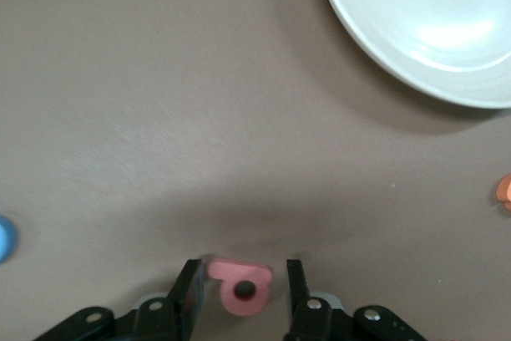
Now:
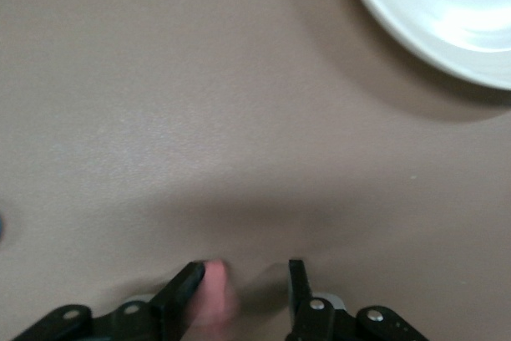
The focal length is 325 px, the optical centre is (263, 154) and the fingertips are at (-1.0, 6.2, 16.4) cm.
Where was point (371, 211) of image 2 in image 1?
[356, 216]
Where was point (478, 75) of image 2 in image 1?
[448, 95]
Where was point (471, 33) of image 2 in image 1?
[442, 53]
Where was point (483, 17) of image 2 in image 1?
[453, 39]
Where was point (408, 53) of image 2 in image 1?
[385, 73]
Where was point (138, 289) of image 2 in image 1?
[145, 291]
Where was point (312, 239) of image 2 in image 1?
[305, 240]
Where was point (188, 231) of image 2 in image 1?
[189, 237]
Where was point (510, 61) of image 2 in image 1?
[477, 80]
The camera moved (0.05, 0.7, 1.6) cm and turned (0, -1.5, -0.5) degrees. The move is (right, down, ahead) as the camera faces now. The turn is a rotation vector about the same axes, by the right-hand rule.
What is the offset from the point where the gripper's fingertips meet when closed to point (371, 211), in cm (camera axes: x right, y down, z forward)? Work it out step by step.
Match in image 1: (356, 216)
Lens distortion: small
Without the rotation = (356, 216) rotated by (0, 1.5, 0.5) degrees = (365, 217)
Disparity in x = 365 - 371 = -6 px, too small to triangulate
Estimated depth ≈ 17.1 cm
Right of the camera = (x - centre x) × depth / focal length = (371 - 263) × 17.1 / 325 = 5.7 cm
Down from the camera = (y - centre y) × depth / focal length = (211 - 154) × 17.1 / 325 = 3.0 cm
From the fingertips = (right, down, depth) - fingertips = (5.7, 3.0, 17.1) - (-1.0, 6.2, 16.4) = (6.7, -3.2, 0.7) cm
Would closing now pinch that exact spot? no
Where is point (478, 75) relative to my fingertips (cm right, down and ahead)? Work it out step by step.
Match in image 1: (448, 95)
Lens distortion: small
Without the rotation = (448, 95) rotated by (0, 1.5, 0.5) degrees = (460, 96)
Disparity in y = 96 - 75 = 21 px
Pixels from centre = 96 - 154 = -58 px
Depth = (focal length × move down - pixels from centre × move ahead) / disparity = (325 × 0.7 - (-58) × 1.6) / 21 = (227.5 - (-92.8)) / 21 = 320.3 / 21 = 15.3 cm
Right of the camera ≈ 10.3 cm
Down from the camera ≈ -3.8 cm
From the fingertips = (right, down, depth) - fingertips = (10.3, -3.8, 15.3) - (-1.0, 6.2, 16.4) = (11.3, -10.0, -1.1) cm
Would closing now pinch that exact spot? no
